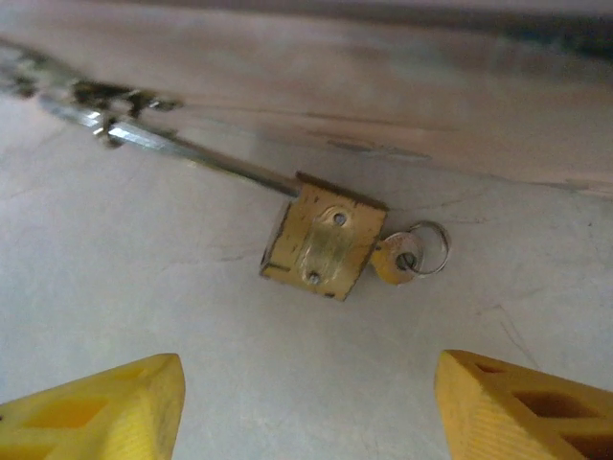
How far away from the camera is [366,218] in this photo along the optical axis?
0.098m

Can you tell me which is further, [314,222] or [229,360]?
[229,360]

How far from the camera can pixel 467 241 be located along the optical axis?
4.07 inches

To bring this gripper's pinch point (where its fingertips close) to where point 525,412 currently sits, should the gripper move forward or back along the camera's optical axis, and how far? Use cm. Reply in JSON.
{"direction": "back", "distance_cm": 3.1}

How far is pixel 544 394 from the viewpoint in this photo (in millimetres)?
70

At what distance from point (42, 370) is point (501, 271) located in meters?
0.175

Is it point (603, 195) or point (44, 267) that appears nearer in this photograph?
point (603, 195)

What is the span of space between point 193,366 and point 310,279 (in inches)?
2.39

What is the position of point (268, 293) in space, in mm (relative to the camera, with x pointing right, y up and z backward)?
(-11, -20, -122)

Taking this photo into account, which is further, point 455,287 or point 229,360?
point 229,360

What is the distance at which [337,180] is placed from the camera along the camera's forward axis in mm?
113

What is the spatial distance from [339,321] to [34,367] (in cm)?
13.2

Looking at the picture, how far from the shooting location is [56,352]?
15.0 centimetres

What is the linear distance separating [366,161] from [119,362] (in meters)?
0.117

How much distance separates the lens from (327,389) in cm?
11.8

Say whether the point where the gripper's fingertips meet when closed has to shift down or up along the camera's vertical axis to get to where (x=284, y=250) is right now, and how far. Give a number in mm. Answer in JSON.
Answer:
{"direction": "up", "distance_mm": 30}

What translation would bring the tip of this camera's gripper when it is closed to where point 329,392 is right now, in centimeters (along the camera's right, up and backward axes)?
(0.7, -1.5, -2.5)

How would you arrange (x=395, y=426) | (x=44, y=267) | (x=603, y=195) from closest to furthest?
(x=603, y=195)
(x=395, y=426)
(x=44, y=267)

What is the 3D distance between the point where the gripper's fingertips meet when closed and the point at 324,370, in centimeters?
2.7

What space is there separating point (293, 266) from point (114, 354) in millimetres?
88

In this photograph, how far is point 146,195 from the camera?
13.3 centimetres

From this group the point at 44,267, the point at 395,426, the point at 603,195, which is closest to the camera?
the point at 603,195

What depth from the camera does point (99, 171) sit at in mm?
139

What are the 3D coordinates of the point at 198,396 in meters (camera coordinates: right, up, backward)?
(-0.036, -0.058, -0.132)

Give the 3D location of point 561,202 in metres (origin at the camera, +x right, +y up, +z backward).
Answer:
(0.067, 0.007, -0.096)

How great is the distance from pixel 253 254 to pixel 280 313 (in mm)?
21

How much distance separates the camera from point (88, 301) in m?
0.144
